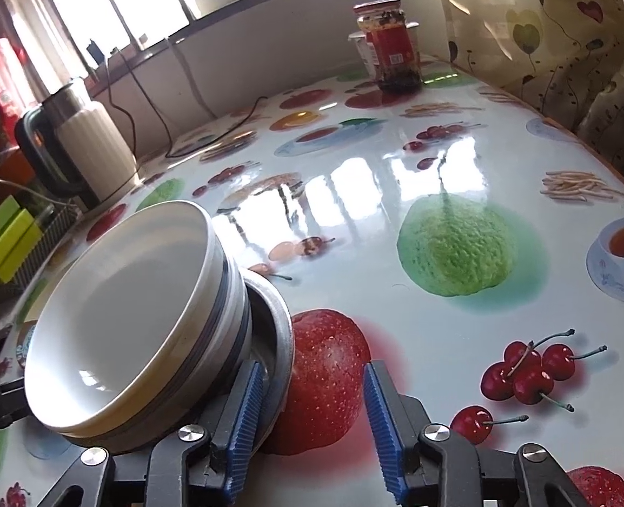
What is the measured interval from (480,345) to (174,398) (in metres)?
0.131

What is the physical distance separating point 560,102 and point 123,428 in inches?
24.05

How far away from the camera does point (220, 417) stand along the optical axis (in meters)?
0.078

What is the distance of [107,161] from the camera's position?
0.477 m

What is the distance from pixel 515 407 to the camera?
110 mm

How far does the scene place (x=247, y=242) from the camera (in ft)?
0.856

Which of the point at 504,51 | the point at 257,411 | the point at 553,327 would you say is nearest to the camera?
the point at 257,411

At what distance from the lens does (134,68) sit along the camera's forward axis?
1.920ft

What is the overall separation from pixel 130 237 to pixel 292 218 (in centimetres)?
13.7

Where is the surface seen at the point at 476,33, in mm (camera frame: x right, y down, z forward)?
(277, -383, 426)

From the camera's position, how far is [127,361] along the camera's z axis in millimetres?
133

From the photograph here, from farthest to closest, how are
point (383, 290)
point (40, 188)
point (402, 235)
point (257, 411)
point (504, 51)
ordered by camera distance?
point (40, 188) → point (504, 51) → point (402, 235) → point (383, 290) → point (257, 411)

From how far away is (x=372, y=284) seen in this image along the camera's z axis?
18.9 cm

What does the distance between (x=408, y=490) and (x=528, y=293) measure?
130mm

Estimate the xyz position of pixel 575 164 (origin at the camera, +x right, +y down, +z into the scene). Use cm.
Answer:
(20.8, -7.6, 19.6)

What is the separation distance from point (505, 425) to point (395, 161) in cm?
22.8

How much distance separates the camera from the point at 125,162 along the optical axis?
0.512 m

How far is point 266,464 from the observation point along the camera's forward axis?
12.9cm

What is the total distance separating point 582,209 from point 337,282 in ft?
0.577

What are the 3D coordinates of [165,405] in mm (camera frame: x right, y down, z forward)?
(-45, 46, 87)

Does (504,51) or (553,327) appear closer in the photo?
(553,327)

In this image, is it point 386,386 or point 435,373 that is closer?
point 386,386

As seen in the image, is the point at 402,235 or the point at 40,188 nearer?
the point at 402,235
